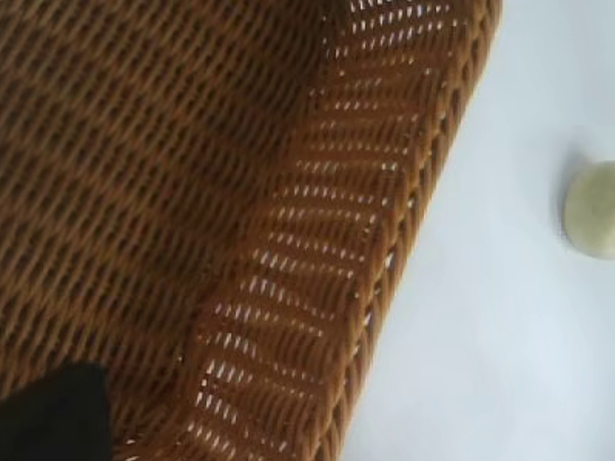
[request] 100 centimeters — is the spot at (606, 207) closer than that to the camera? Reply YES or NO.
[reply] YES
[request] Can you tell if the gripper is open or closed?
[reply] No, too little of the gripper is in view to tell whether it is open or closed.
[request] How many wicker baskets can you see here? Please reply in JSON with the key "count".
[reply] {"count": 1}
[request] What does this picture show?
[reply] It shows a close view of part of a brown woven basket on a white surface, with a pale rounded object at the right edge and a dark shape in the lower left corner.
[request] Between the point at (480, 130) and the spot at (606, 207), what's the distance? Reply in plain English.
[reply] roughly 10.0 centimeters
